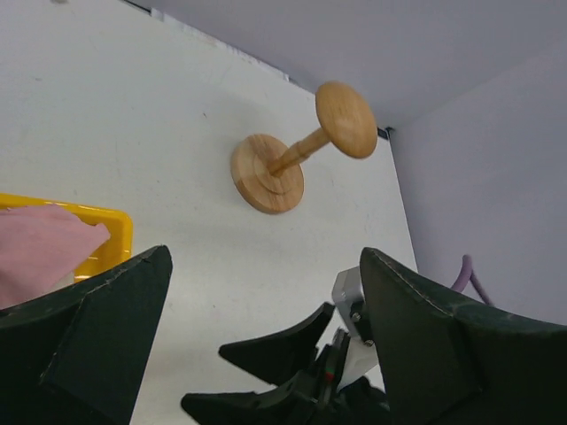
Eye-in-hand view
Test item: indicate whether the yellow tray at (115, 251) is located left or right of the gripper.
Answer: Left
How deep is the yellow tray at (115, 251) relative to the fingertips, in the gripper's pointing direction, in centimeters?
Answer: ~14.8 cm
